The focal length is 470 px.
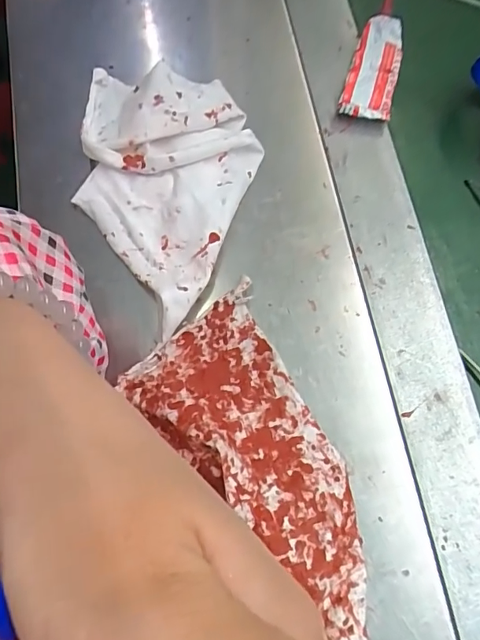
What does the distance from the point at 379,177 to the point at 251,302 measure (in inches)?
5.22

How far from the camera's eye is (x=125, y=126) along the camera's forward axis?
12.86 inches

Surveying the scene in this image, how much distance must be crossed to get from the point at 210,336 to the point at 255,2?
38.9 cm

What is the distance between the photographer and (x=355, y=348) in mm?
293

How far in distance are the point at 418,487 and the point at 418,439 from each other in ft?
0.090

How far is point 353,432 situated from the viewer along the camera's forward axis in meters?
0.278

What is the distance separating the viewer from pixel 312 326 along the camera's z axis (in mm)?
297

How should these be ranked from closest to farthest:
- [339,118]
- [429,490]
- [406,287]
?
[429,490] → [406,287] → [339,118]

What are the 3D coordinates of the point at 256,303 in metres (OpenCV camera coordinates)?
(0.010, -0.010, 0.301)

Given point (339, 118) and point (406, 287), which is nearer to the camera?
point (406, 287)

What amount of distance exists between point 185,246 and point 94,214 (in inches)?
2.71

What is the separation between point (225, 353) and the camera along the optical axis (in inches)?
11.48

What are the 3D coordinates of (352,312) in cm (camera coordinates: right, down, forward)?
(7.1, -0.5, 29.9)

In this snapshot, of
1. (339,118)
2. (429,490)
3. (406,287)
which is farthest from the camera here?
(339,118)

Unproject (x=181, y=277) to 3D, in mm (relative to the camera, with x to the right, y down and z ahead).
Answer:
(-37, -26, 294)

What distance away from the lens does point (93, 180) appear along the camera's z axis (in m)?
0.324

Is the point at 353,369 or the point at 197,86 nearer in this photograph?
the point at 353,369

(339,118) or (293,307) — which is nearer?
(293,307)

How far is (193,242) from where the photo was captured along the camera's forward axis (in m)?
0.304

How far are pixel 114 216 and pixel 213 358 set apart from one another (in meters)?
0.118

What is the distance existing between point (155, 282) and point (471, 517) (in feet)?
0.753

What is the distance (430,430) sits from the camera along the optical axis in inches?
11.09

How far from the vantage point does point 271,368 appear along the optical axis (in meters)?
0.286
